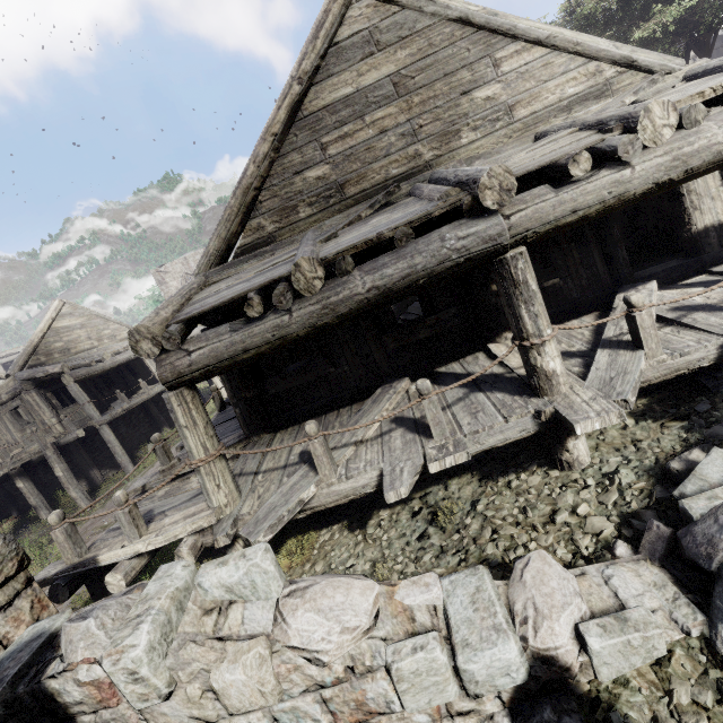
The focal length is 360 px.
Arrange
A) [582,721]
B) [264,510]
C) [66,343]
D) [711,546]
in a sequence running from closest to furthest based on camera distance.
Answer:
[582,721], [711,546], [264,510], [66,343]

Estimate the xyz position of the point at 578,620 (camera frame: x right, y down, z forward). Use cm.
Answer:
(171, 204, 285)

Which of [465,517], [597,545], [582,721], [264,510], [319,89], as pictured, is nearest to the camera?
[582,721]

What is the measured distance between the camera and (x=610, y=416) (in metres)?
3.63

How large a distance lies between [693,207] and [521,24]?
4014mm

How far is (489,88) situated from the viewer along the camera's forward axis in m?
5.79

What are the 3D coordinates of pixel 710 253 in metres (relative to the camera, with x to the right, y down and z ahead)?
(5.87, -1.82, 6.09)

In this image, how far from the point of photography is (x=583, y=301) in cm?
640

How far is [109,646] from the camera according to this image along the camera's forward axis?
2.47m

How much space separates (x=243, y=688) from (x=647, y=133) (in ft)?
20.7

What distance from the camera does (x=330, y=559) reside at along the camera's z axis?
220 inches

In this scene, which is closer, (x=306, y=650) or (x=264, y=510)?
(x=306, y=650)

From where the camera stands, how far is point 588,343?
532 cm

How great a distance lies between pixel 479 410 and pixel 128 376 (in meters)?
21.4

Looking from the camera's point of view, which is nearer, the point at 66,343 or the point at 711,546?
the point at 711,546

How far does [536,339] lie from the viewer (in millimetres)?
4176

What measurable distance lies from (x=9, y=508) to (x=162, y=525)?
19.3 m

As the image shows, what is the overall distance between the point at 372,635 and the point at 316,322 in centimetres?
310

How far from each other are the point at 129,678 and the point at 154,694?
0.21 m

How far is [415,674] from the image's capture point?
8.61 ft

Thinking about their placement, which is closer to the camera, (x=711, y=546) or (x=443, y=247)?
(x=711, y=546)

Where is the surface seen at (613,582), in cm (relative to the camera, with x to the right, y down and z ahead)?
(213, 187, 305)

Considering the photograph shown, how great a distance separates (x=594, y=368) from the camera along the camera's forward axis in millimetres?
4406
